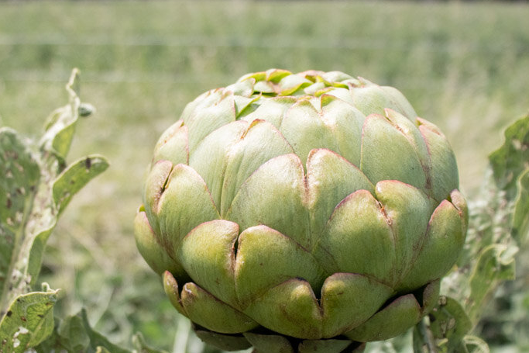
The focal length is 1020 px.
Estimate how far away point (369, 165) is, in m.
0.310
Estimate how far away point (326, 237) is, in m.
0.303
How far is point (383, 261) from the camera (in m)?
0.305
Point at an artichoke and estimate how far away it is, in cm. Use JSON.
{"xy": [302, 214], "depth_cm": 30.3}
